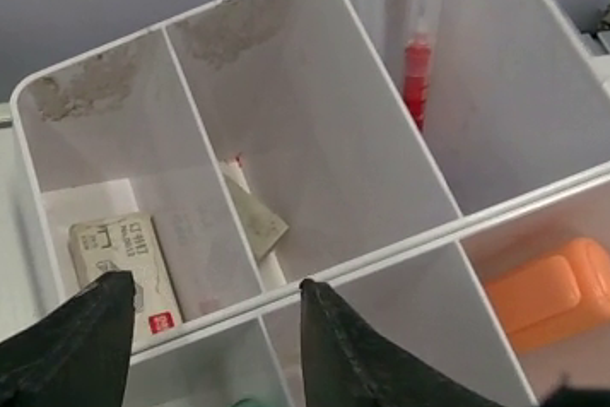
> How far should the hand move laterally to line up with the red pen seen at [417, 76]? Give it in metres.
right: 0.066 m
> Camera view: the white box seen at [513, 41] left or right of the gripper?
right
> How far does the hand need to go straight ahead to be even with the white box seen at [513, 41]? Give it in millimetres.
89 mm
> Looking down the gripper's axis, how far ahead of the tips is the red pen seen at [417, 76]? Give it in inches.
4.0 in
